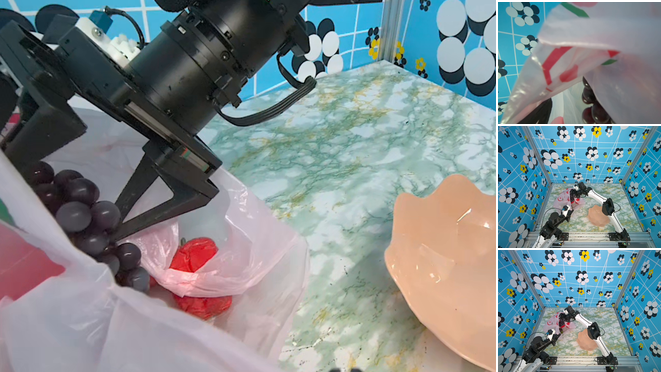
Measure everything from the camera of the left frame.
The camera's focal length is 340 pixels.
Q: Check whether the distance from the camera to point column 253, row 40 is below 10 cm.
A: no
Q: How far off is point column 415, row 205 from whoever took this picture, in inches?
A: 14.8 in
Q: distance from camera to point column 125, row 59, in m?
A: 0.241 m
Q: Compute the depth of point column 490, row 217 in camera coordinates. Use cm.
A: 37.3 cm
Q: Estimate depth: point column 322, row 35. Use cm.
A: 79.5 cm
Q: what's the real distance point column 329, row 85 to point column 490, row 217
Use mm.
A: 480 mm
